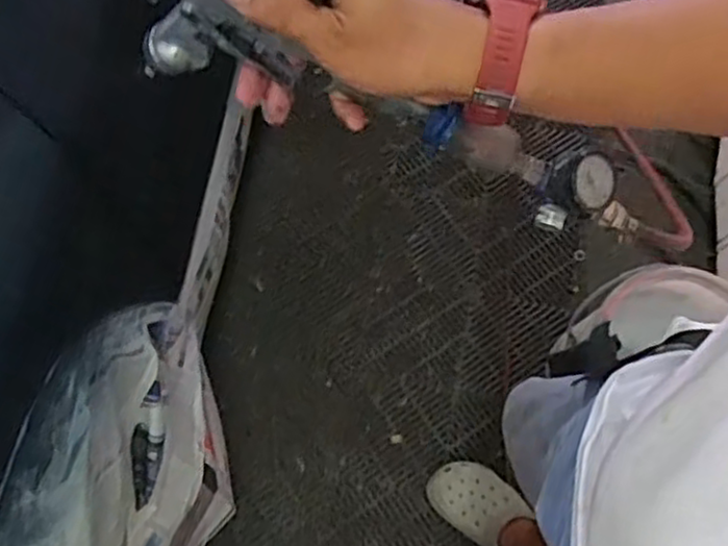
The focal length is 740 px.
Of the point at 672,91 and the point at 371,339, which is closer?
the point at 672,91

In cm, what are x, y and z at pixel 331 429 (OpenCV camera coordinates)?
(-6.3, 30.5, 143.5)

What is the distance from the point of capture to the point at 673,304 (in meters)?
1.263

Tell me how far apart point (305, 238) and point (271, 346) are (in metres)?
0.229

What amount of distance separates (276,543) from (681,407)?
1.104 m

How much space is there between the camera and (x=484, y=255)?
1.512 metres

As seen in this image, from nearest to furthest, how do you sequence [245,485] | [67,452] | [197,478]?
[67,452] → [197,478] → [245,485]

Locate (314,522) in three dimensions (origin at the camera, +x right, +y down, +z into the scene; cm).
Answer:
(-9.3, 46.5, 137.4)

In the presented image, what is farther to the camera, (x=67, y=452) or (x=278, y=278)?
(x=278, y=278)

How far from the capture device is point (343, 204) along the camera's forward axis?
4.945 ft

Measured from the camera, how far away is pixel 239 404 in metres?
1.396

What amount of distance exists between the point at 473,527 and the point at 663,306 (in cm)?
52.0

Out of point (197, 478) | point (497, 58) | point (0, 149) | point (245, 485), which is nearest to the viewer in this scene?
point (497, 58)

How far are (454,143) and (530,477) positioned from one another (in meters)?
0.527

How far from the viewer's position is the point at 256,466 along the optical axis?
1.366m

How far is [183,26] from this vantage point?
1.359 ft

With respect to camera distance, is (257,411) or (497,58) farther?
(257,411)

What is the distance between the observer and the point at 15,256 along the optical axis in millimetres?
622

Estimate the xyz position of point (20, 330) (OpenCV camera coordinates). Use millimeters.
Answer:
(-302, 51, 647)

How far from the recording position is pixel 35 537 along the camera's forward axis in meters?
0.618

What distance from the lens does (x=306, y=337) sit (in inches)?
58.36

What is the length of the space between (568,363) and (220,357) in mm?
649

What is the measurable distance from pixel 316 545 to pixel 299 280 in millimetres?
506
